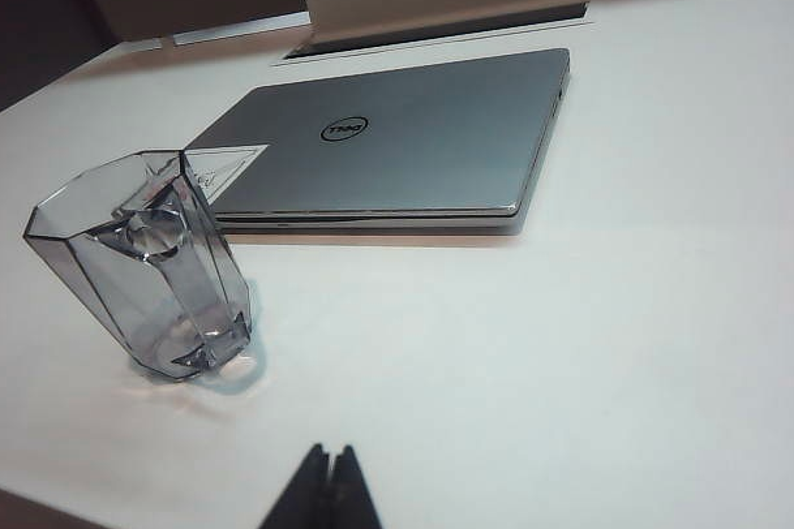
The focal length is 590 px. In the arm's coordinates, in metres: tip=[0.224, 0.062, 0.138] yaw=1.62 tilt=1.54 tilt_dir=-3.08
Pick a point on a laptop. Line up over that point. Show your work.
Laptop: pixel (410, 136)
Spot straight below the gripper: below the image
Error right in the image ~ -0.006 m
Error up in the image ~ 0.343 m
Image right, in the arm's axes = (cos(yaw), sin(yaw)) = (cos(1.62), sin(1.62)) = (-0.049, 0.999)
Image up, in the arm's axes = (-sin(yaw), cos(yaw)) = (-0.999, -0.049)
Move = error right * image right + error up * image up = -0.006 * (-0.049, 0.999) + 0.343 * (-0.999, -0.049) = (-0.342, -0.023) m
New position = tip + move = (0.224, 0.062) + (-0.342, -0.023) = (-0.118, 0.039) m
Length of the move = sqrt((-0.342)**2 + (-0.023)**2) = 0.343 m
Lined up before the move (within 0.02 m)? 0.343 >= 0.02, so no
